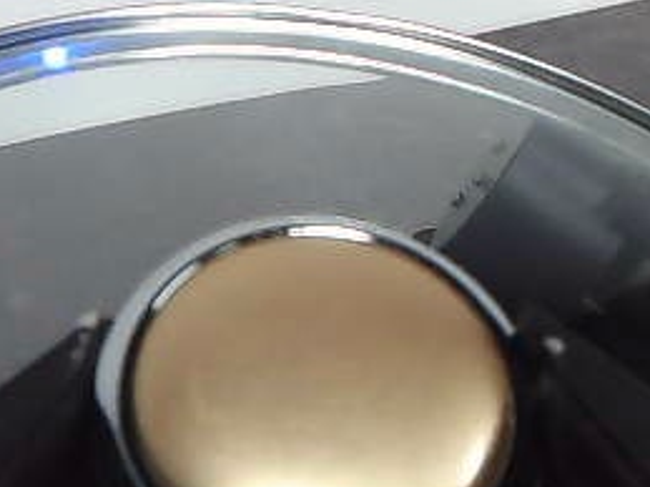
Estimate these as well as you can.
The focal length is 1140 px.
<question>dist the spot at <405, 377> to the lid near <247, 242> (millimetres)? Roughly is fine. Leave out the unit.</question>
<answer>23</answer>
<question>Is the spot at <405, 377> at a shallower depth than the spot at <573, 124>? (Y/N)</question>
<answer>Y</answer>
<question>the lid near <247, 242> vs the spot at <628, 342>, which is further away</question>
<answer>spot at <628, 342></answer>
<question>Out of the spot at <51, 294> and the spot at <269, 355>, which is closer in?</question>
<answer>spot at <269, 355></answer>
<question>Is the spot at <46, 267> farther from the camera than the spot at <129, 310>, or is it the other way around?</question>
<answer>spot at <46, 267></answer>
<question>Tell me how far it is between the spot at <269, 355> and the spot at <46, 267>. Give it in millimetres. Roughly is fine. Leave out the unit.</question>
<answer>80</answer>
